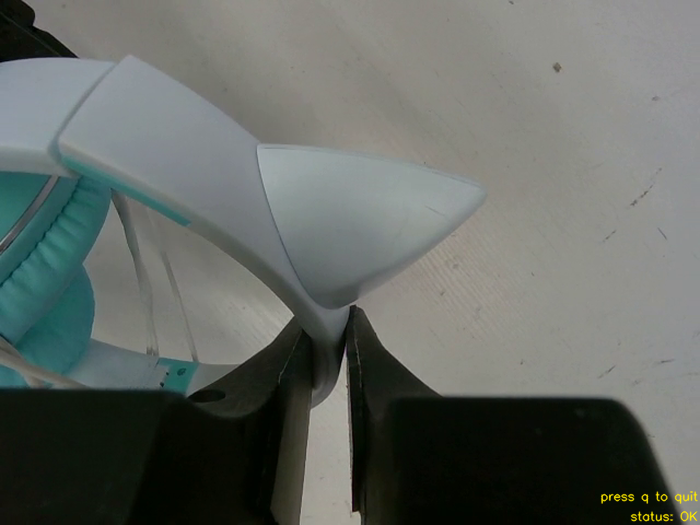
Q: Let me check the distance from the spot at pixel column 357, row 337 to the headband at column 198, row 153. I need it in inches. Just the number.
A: 2.3
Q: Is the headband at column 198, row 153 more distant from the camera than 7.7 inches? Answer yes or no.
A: no
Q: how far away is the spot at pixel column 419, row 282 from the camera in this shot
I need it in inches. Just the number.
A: 12.8
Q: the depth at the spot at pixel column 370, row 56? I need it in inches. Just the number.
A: 12.1
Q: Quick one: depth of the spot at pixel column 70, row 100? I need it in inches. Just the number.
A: 3.4
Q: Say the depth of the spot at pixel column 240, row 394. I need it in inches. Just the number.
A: 3.0
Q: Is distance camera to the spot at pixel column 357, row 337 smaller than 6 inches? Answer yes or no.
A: yes
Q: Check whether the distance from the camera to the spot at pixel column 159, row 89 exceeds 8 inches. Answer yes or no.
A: no
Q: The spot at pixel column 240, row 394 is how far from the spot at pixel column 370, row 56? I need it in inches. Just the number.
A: 11.5
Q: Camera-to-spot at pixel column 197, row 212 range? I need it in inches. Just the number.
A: 3.4
